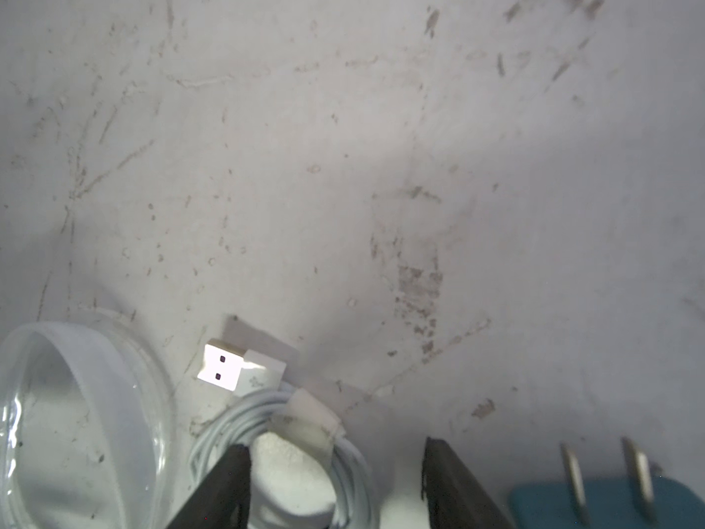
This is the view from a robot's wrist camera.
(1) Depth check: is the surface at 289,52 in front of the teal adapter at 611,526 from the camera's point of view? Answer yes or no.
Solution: No.
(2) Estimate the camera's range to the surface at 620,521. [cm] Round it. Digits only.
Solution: 8
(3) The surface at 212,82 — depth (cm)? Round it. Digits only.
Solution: 11
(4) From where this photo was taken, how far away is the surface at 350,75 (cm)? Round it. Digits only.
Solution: 10
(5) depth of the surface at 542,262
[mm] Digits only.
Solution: 92
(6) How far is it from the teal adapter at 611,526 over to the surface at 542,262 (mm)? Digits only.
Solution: 57
